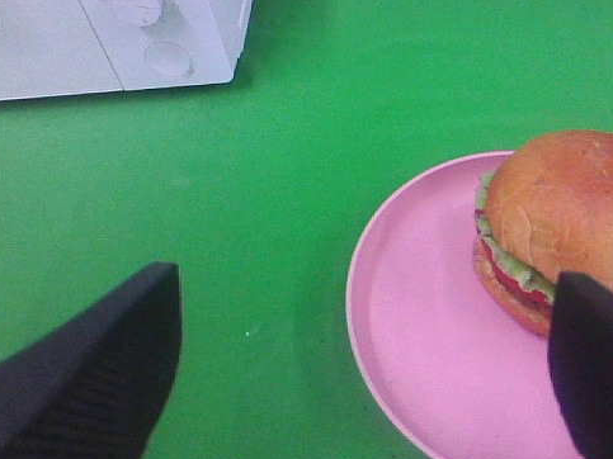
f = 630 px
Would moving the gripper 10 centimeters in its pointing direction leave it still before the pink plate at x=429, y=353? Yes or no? yes
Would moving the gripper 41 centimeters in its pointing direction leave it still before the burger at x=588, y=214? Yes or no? no
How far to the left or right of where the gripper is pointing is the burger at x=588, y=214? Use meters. 0.105 meters right
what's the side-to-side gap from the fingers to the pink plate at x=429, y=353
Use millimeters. 38 millimeters right
